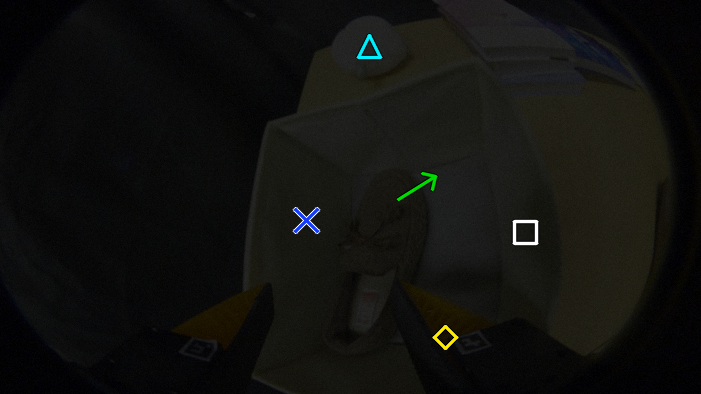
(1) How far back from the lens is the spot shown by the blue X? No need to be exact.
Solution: Approximately 0.23 metres.
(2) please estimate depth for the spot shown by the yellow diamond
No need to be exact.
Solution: 0.07 metres.
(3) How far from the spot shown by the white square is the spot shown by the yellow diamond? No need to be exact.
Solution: roughly 0.10 metres
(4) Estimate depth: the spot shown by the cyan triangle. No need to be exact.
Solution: Close to 0.32 metres.
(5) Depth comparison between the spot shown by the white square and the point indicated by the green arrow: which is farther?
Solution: The point indicated by the green arrow is the more distant one.
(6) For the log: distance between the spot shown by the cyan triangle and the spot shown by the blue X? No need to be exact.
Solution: ~0.34 metres
